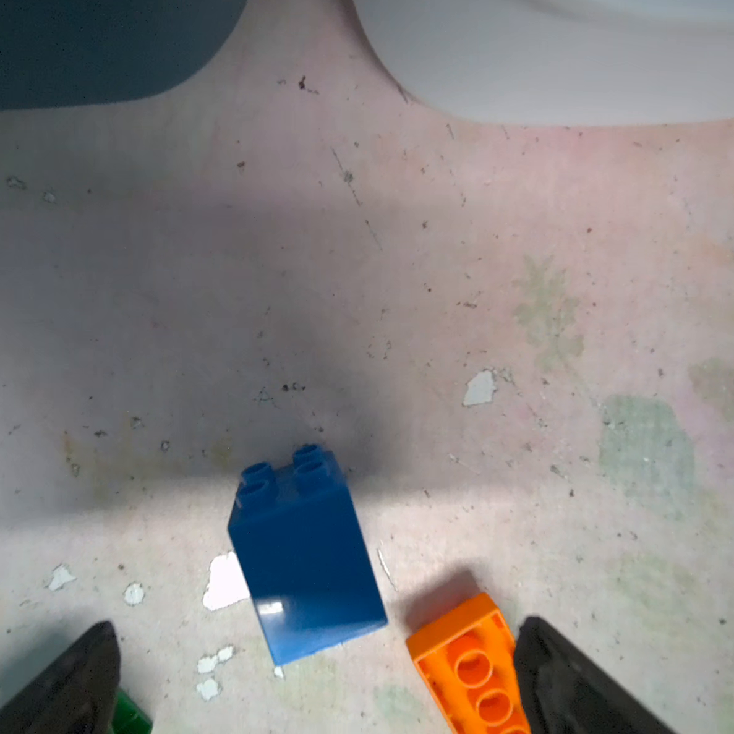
Q1. Turning the photo 90 degrees so its right edge becomes the bottom, would the orange brick at 460,650 be above or below the gripper?
(A) below
(B) above
A1. (A)

Q2. Which horizontal direction in the camera image points from the small blue brick at 295,534 toward the orange brick at 460,650: left or right?
(A) left
(B) right
A2. (B)

Q3. Suppose a haze effect is added that grows stronger toward the top of the picture; which of the orange brick at 460,650 or the small blue brick at 295,534 looks hazier?
(A) the small blue brick
(B) the orange brick
A3. (A)

Q4. After turning the picture upside down, would the small blue brick at 295,534 end up nearer the top edge than the orange brick at 460,650?
(A) no
(B) yes
A4. (A)

